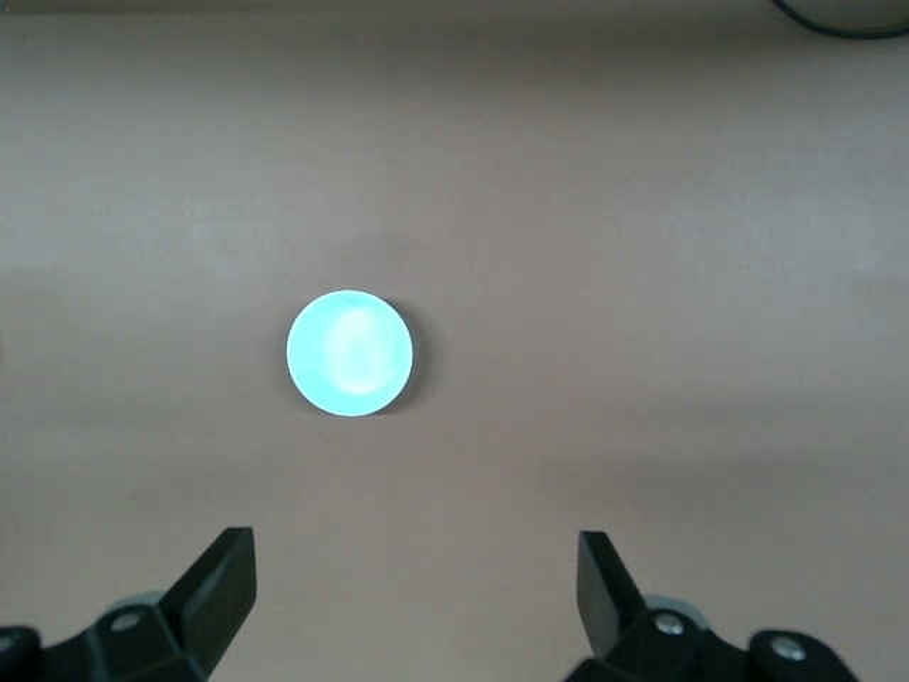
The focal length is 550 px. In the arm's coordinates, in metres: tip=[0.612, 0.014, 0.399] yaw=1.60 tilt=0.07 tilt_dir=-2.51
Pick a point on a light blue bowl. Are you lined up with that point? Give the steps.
Light blue bowl: at (348, 340)
Where the gripper would land: (459, 378)
Gap right in the image ≈ -0.110 m
Gap up in the image ≈ 0.041 m
Image right, in the arm's axes = (cos(yaw), sin(yaw)) = (cos(1.60), sin(1.60)) = (-0.029, 1.000)
Image up, in the arm's axes = (-sin(yaw), cos(yaw)) = (-1.000, -0.029)
Move = gap right * image right + gap up * image up = -0.110 * (-0.029, 1.000) + 0.041 * (-1.000, -0.029) = (-0.038, -0.111) m
Goal = tip + move = (0.612, 0.014) + (-0.038, -0.111) = (0.574, -0.097) m
Length of the move = sqrt((-0.038)^2 + (-0.111)^2) = 0.117 m
Lined up (within 0.02 m)? 0.117 >= 0.02, so no
